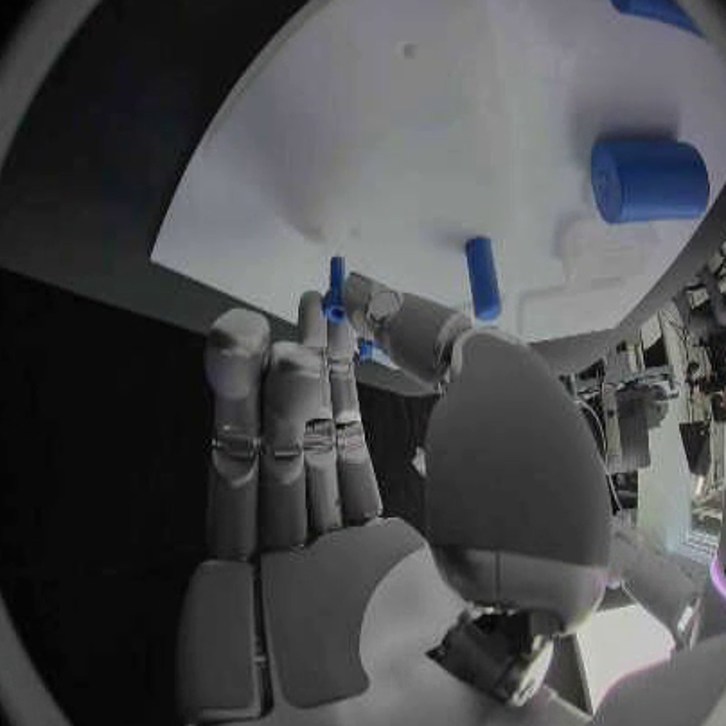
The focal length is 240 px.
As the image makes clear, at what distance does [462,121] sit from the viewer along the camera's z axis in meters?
0.075

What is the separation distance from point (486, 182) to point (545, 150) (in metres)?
0.033

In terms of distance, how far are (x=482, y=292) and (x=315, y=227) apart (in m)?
0.098

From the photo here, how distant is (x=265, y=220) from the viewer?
124mm

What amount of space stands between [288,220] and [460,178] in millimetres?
92

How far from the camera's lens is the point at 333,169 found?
3.90 inches

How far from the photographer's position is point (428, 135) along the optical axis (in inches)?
3.26

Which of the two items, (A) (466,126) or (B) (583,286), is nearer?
(A) (466,126)

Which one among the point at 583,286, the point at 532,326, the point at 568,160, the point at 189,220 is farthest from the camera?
the point at 532,326

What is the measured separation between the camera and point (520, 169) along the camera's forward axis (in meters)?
0.089

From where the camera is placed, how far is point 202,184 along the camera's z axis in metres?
0.096

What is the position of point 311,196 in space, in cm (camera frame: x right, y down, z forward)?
(-2.7, -6.7, 11.3)

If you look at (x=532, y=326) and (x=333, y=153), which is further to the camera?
(x=532, y=326)

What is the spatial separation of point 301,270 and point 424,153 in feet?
0.356

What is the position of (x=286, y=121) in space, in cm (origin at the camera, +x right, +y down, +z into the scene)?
(-3.1, -7.6, 7.7)

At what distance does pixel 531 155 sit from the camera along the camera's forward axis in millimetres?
80

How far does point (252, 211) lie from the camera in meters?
0.117
